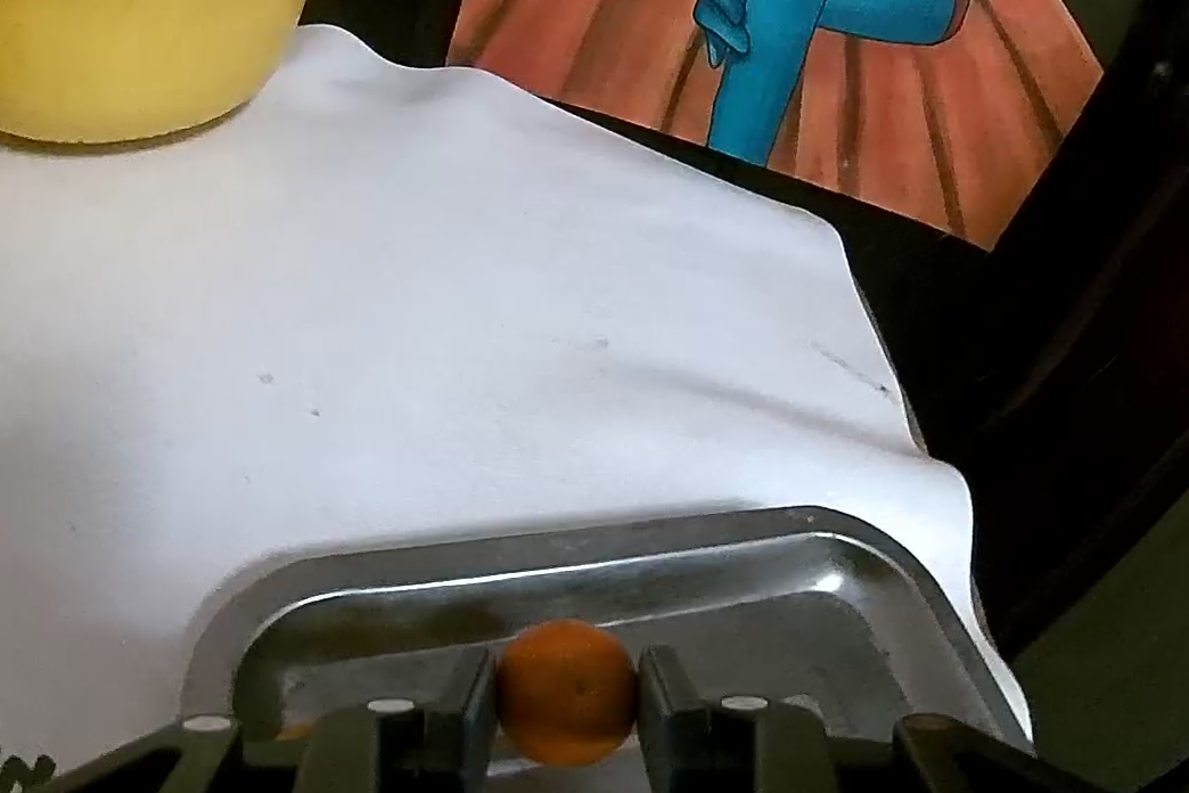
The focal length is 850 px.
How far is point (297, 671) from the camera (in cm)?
18.3
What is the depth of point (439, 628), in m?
0.200
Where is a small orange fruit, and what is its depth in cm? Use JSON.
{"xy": [567, 701], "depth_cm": 14.6}
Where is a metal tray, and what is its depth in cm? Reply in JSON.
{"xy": [808, 608], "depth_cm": 23.5}
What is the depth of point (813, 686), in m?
0.218
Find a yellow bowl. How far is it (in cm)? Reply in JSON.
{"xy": [48, 48], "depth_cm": 24.0}
